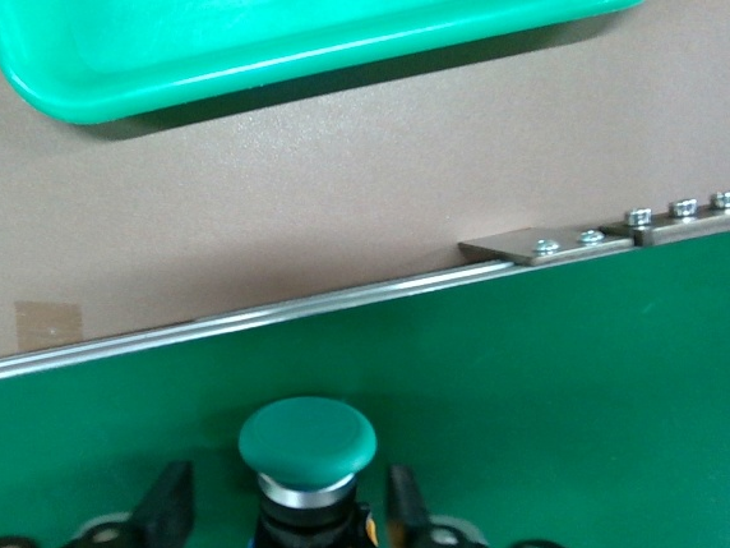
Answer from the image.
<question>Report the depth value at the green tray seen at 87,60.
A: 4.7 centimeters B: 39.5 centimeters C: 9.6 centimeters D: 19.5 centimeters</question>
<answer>D</answer>
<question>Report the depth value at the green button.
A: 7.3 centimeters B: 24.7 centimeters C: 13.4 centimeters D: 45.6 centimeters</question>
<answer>C</answer>
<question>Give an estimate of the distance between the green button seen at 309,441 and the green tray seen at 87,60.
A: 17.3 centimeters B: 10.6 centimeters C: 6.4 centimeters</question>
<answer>A</answer>
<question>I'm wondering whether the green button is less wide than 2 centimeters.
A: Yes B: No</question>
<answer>B</answer>
